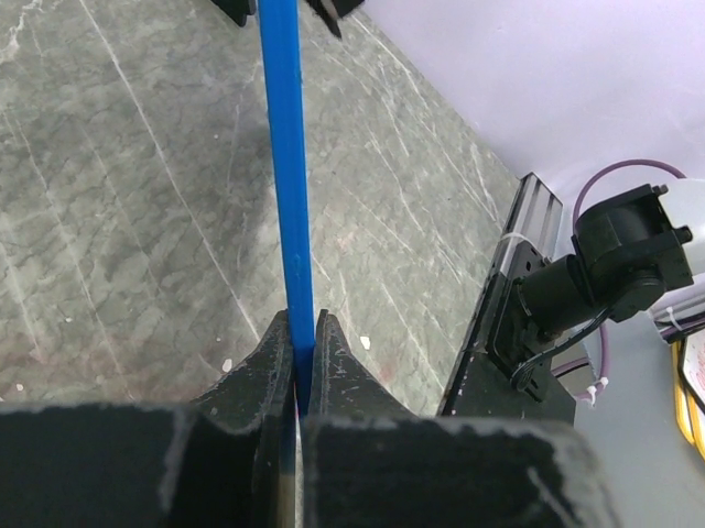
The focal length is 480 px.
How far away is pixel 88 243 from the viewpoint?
24.2 cm

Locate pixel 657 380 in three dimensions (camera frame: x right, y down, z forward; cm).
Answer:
(38.4, 14.7, 61.1)

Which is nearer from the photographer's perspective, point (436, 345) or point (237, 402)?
point (237, 402)

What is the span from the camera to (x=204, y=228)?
11.56 inches

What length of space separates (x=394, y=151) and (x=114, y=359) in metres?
0.349

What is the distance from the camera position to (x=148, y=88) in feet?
1.058

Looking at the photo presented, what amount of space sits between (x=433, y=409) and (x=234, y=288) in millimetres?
166

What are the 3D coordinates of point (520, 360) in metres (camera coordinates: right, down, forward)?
(0.146, 0.084, 0.420)

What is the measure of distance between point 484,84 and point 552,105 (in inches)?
3.66

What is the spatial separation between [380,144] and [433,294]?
0.167 metres

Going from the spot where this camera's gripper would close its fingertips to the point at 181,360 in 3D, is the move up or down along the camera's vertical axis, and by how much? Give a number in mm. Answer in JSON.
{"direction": "down", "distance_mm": 32}

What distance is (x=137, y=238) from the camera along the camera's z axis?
262 mm

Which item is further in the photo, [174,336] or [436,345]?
[436,345]

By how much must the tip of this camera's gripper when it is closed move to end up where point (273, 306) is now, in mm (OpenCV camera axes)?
(-37, 8, 149)

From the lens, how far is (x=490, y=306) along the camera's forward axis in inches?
17.39

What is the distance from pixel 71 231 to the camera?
240 mm

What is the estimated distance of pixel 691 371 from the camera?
2.124ft

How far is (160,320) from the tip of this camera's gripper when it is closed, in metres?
0.133

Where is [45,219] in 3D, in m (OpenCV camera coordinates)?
(-0.156, -0.023, 0.234)

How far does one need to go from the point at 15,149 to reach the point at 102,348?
0.119 meters

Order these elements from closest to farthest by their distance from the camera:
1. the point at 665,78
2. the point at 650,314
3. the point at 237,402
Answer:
the point at 237,402 → the point at 665,78 → the point at 650,314

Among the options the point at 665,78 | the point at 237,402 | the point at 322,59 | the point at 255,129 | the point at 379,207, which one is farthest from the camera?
the point at 665,78

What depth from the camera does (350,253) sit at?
0.367m

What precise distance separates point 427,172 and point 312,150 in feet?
0.515

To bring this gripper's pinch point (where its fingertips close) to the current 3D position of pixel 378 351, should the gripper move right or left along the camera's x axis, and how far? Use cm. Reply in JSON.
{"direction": "right", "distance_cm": 3.0}

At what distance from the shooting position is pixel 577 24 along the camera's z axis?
0.576 m

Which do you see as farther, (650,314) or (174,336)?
(650,314)
